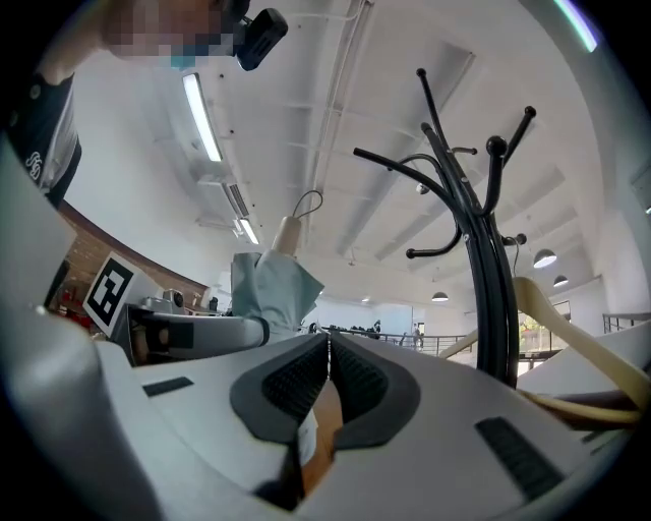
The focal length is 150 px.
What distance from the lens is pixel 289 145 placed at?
1.862m

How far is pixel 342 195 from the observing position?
2824 mm

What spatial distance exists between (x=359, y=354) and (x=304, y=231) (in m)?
3.954

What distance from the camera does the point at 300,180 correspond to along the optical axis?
2479 millimetres

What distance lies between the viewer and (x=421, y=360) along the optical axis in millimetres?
62

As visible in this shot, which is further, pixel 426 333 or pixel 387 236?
pixel 426 333

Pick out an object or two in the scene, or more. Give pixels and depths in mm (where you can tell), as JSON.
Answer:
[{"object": "umbrella", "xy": [267, 286], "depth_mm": 133}, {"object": "stand", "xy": [489, 275]}]

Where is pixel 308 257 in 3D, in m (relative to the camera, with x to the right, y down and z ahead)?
(-0.636, -0.081, 4.870)

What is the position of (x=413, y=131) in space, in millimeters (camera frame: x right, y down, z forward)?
(1136, -1726, 1537)

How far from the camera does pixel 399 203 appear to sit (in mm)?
2787

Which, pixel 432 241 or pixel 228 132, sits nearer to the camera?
pixel 228 132

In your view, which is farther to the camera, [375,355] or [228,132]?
[228,132]

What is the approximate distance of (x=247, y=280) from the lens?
127 mm

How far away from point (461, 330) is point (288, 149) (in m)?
7.511

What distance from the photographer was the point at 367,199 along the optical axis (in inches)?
111.88

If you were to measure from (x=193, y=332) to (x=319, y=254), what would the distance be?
491.7 centimetres

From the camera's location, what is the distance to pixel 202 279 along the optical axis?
3.443 m

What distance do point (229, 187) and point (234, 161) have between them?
53.1cm
